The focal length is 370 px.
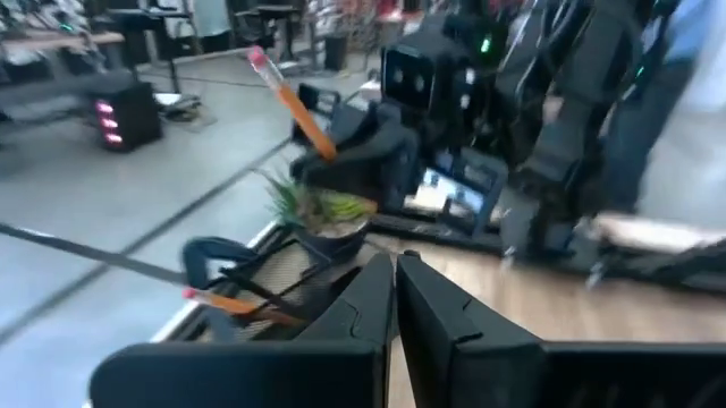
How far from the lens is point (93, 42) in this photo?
2807mm

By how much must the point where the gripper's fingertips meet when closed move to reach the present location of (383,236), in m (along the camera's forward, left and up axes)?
(0.432, -0.017, -0.024)

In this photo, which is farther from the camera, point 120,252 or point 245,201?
point 245,201

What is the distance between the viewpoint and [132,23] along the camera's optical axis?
320.4cm

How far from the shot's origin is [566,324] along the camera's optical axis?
0.403 m

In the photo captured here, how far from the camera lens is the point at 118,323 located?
1.424m

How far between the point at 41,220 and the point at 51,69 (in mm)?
1605

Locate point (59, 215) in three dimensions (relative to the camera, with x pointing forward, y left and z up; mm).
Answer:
(2086, 1757, -49)

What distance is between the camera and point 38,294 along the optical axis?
1.553m

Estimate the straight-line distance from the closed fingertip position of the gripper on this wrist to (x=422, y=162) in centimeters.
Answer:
16.8

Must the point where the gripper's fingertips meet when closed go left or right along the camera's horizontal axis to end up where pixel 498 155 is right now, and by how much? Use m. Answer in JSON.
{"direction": "right", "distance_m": 0.089}

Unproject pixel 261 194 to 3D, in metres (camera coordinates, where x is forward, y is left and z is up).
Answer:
(2.375, 0.673, 0.084)

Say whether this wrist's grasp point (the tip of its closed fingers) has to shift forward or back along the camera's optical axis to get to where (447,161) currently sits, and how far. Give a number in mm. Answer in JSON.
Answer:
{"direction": "forward", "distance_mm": 159}

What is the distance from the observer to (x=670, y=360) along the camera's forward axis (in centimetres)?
3.6

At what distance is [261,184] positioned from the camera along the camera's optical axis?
2503mm

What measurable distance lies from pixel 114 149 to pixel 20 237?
3.932ft

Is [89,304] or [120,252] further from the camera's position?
[120,252]

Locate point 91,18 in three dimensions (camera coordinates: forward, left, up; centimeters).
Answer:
(296.7, 223.9, 154.0)

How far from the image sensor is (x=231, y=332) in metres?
0.281

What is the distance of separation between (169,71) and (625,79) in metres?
4.628

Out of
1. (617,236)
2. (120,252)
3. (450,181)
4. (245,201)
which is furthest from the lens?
(245,201)

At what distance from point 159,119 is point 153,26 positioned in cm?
103.2

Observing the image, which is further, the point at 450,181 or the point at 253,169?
the point at 253,169

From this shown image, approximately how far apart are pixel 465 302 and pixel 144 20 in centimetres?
416.9

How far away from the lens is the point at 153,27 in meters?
3.475

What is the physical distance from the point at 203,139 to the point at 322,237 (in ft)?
10.276

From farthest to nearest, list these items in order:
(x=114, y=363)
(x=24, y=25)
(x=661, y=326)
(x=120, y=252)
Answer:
1. (x=24, y=25)
2. (x=120, y=252)
3. (x=661, y=326)
4. (x=114, y=363)
